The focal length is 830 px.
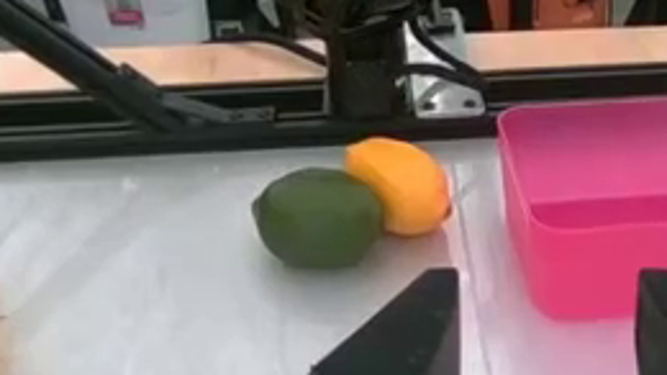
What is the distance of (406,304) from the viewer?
0.093 m

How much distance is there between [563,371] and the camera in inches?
16.03

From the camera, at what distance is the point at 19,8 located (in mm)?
567

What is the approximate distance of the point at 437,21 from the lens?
0.715 meters

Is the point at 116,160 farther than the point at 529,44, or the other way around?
the point at 529,44

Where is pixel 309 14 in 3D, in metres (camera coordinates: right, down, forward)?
(-0.014, -0.119, 0.577)

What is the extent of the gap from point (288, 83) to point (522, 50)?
0.214 metres

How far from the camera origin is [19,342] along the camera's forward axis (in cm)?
46.5

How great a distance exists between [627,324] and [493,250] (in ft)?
0.311

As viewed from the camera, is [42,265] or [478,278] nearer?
[478,278]

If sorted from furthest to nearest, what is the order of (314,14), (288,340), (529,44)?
(529,44) → (314,14) → (288,340)

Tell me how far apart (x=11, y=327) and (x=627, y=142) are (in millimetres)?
366

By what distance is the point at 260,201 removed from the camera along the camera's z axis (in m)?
0.487

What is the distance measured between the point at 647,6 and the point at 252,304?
206.6 cm

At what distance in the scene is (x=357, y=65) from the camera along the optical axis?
0.581 meters

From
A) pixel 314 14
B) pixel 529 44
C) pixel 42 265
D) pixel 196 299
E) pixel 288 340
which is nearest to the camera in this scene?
pixel 288 340

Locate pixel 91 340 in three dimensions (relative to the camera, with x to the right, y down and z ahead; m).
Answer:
(-0.123, 0.079, 0.461)

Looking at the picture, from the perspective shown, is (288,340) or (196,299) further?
(196,299)

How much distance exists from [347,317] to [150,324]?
104 millimetres

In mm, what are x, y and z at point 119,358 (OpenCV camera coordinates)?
(-106, 86, 448)

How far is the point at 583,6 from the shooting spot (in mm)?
2030

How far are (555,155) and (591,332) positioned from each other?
12.0 centimetres

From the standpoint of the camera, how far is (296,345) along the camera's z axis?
0.443m
